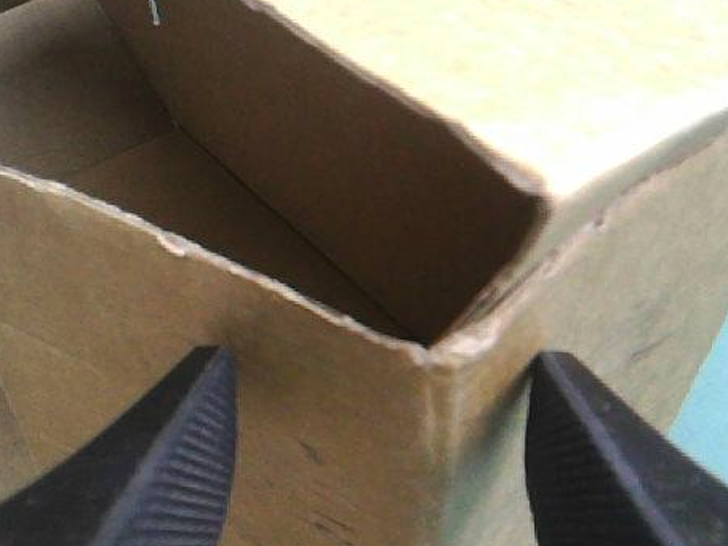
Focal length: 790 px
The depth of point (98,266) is 0.136 metres.
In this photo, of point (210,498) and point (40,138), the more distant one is point (40,138).
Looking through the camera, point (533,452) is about 0.118 metres away.
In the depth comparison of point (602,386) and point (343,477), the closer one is point (602,386).
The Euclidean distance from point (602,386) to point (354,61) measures 0.060 metres.
